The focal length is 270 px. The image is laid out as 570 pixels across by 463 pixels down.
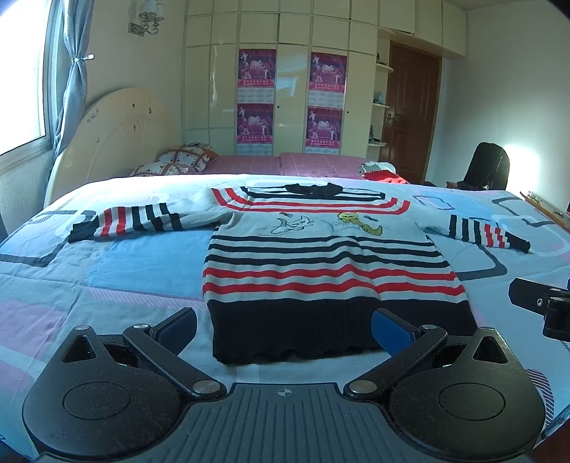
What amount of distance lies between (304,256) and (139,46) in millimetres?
2097

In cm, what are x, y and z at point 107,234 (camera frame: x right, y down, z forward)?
(-35.4, -3.4, 45.9)

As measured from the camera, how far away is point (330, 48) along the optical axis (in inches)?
89.08

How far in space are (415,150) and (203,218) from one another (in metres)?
3.824

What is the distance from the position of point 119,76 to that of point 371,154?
2999 millimetres

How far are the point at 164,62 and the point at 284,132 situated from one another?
4.993ft

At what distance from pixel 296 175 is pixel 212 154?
0.930 m

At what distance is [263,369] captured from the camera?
0.264 m

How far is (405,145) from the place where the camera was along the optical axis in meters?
3.355

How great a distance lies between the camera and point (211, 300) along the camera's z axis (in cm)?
34.6

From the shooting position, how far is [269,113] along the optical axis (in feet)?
8.775

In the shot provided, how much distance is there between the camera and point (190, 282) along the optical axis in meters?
0.374

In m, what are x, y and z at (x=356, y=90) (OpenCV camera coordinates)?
(0.826, -1.806, 2.550)

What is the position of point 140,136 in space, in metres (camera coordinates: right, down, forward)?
(-1.033, -0.836, 1.627)

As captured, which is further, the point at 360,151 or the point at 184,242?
the point at 360,151

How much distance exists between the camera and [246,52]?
7.406 feet

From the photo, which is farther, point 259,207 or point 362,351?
point 259,207

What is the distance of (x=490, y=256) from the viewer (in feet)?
1.570

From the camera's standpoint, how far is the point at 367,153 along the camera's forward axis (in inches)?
125.12

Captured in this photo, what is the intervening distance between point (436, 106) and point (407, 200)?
3.542m

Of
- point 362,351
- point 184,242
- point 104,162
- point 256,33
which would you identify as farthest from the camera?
point 256,33

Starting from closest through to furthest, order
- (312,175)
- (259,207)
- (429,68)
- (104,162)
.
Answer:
1. (259,207)
2. (104,162)
3. (312,175)
4. (429,68)

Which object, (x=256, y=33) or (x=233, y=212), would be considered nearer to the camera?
(x=233, y=212)
